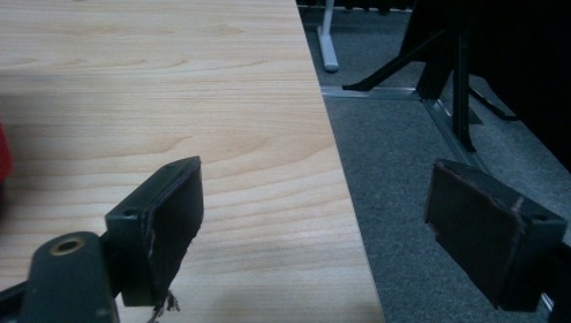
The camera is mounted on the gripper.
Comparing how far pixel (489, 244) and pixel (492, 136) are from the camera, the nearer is pixel (489, 244).
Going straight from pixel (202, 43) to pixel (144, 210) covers 240 millimeters.
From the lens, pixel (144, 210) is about 64 millimeters away.
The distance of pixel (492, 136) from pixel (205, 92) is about 1284 millimeters.
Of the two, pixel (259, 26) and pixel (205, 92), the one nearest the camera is pixel (205, 92).
